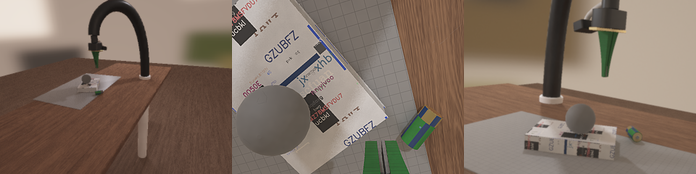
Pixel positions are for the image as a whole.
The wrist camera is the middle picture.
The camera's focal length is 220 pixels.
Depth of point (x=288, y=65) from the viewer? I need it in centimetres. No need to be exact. approximately 23 cm
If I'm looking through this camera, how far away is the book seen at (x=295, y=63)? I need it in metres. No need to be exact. approximately 0.23 m
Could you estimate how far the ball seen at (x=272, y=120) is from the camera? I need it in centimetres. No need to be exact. approximately 18 cm
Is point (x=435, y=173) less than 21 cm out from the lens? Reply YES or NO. NO
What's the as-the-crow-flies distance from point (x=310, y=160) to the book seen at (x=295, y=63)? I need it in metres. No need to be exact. approximately 0.12 m
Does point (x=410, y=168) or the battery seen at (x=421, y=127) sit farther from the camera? point (x=410, y=168)
